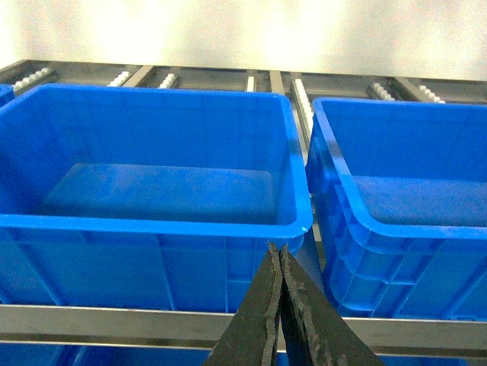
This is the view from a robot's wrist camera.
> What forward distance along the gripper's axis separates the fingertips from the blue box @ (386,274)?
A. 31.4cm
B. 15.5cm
B
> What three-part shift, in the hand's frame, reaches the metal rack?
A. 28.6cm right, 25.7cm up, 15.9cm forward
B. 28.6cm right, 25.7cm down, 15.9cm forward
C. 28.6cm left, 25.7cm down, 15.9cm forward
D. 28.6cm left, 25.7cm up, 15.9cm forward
C
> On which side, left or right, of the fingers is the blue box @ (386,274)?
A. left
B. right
B
